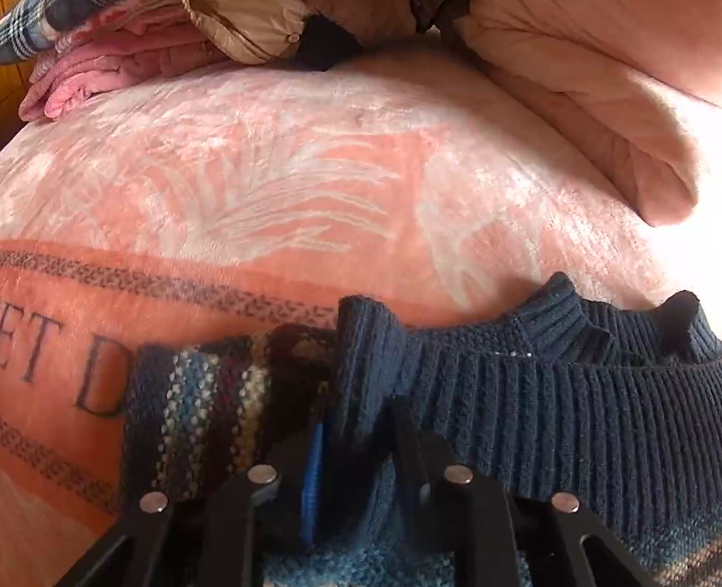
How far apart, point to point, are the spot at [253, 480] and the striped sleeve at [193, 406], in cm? 5.4
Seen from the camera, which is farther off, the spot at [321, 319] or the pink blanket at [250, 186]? pink blanket at [250, 186]
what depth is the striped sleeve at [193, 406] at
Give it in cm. 11.1
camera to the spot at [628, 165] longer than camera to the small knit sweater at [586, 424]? yes
